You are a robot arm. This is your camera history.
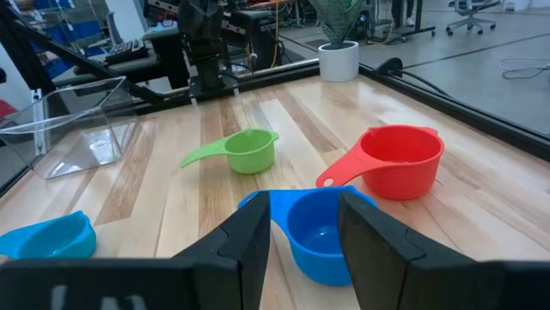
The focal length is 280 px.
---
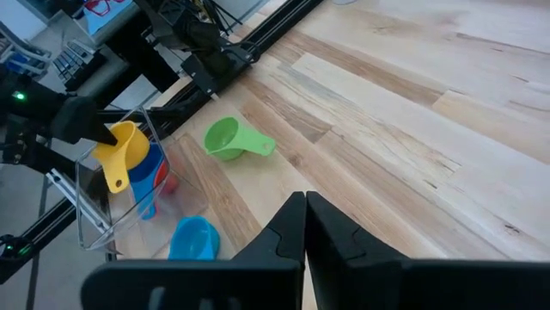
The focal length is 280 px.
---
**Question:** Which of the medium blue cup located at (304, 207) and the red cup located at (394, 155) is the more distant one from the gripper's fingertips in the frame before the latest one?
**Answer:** red cup

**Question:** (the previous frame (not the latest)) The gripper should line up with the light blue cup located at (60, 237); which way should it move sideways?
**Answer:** left

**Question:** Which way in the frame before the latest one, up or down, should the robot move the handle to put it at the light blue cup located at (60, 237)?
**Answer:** down

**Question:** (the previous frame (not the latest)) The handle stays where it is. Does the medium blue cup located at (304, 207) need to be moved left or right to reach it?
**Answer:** left

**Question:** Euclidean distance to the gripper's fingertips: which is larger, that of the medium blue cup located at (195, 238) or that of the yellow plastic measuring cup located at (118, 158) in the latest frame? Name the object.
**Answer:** yellow plastic measuring cup

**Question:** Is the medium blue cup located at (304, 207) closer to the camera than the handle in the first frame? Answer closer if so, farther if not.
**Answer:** closer

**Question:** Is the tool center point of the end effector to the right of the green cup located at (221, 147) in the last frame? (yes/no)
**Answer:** Yes

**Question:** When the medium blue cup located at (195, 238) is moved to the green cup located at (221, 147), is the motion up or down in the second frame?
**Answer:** up

